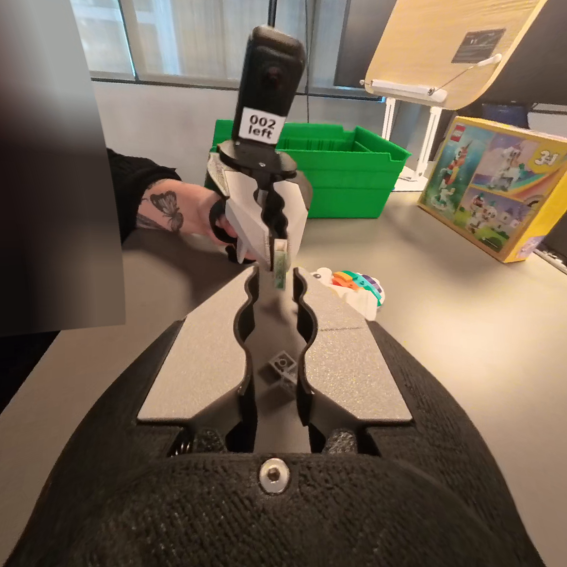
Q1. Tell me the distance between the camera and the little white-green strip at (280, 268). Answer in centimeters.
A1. 16.3 centimetres

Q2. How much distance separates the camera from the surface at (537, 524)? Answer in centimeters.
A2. 14.7 centimetres

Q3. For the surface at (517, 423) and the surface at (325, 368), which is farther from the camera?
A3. The surface at (517, 423)

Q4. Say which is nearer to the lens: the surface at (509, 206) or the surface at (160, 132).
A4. The surface at (509, 206)

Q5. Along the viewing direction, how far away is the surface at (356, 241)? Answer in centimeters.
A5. 38.9 centimetres

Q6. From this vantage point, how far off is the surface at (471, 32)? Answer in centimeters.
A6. 44.5 centimetres

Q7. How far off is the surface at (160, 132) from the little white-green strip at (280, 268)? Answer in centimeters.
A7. 303.7 centimetres

